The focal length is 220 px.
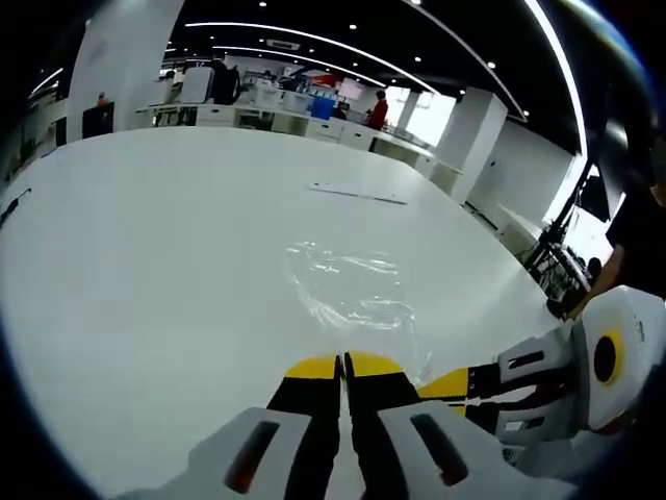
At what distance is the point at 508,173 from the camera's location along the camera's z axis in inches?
143.52

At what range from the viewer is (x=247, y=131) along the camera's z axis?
0.789 m

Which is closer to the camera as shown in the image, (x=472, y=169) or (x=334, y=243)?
(x=334, y=243)

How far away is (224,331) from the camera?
17.6 centimetres

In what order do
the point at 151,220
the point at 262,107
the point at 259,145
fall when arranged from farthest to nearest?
the point at 262,107 → the point at 259,145 → the point at 151,220

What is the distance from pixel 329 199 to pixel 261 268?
0.835 feet

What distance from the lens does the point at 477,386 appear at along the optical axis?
4.03 inches

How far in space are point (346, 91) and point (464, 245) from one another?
694.0 centimetres

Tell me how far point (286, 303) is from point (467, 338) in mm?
256

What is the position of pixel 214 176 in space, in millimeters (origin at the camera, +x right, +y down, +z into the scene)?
(-262, -158, 397)

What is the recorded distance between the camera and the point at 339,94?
553.9 centimetres

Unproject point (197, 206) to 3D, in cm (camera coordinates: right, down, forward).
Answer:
(-23.2, -7.2, 30.3)

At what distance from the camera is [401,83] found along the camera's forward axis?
532.9 centimetres

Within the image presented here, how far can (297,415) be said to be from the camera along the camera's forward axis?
0.052 m

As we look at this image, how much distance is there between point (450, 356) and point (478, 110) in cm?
491.3

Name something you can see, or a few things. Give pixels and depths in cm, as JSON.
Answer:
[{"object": "zip bag", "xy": [349, 281], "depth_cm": 28.6}]

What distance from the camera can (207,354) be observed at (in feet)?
0.501

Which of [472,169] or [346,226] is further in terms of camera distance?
[472,169]
